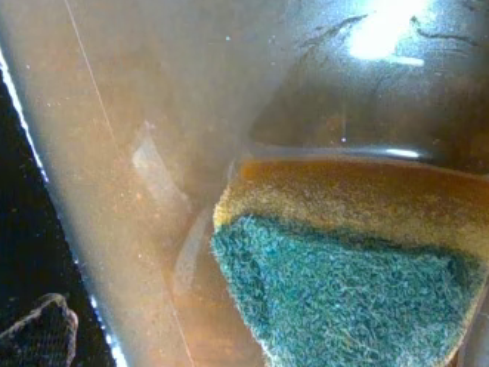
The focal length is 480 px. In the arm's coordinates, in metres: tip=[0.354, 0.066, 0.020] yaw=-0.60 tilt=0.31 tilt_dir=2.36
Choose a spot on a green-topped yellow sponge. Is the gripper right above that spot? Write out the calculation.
Green-topped yellow sponge: pixel (346, 281)
Where the gripper would land: (297, 321)
Offset right in the image ≈ 0.011 m
Offset up in the image ≈ 0.015 m
Image right, in the arm's axes = (cos(yaw), sin(yaw)) = (cos(-0.60), sin(-0.60)) = (0.825, -0.565)
Image up, in the arm's axes = (-sin(yaw), cos(yaw)) = (0.565, 0.825)
Move = offset right × image right + offset up × image up = 0.011 × (0.825, -0.565) + 0.015 × (0.565, 0.825) = (0.018, 0.006) m
Goal = tip + move = (0.354, 0.066) + (0.018, 0.006) = (0.372, 0.072) m
Length of the move = √(0.018² + 0.006²) = 0.019 m
Lined up (within 0.02 m)? 0.019 < 0.02, so yes
